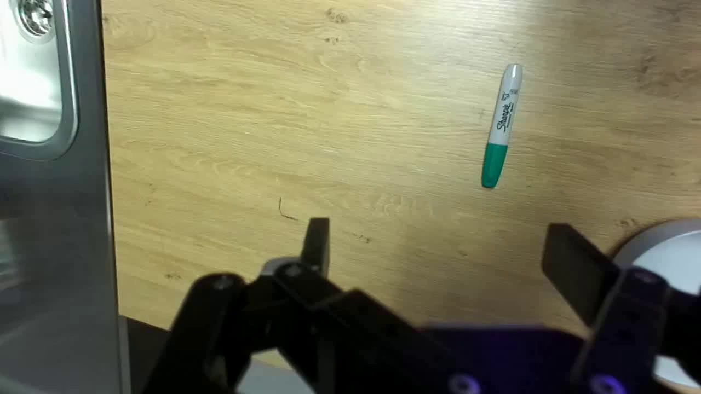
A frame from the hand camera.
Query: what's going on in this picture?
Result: a black gripper is over a light wooden surface with a green-capped sharpie on it, next to a metal sink on the left and a round whitish object on the right.
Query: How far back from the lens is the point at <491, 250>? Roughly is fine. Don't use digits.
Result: fifty centimetres
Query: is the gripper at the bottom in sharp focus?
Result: no, it's a bit blurry
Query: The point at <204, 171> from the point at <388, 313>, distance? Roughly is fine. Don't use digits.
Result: fifty-four centimetres
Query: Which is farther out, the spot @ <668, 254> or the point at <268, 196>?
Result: the point at <268, 196>
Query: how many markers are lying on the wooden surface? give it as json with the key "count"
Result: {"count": 1}
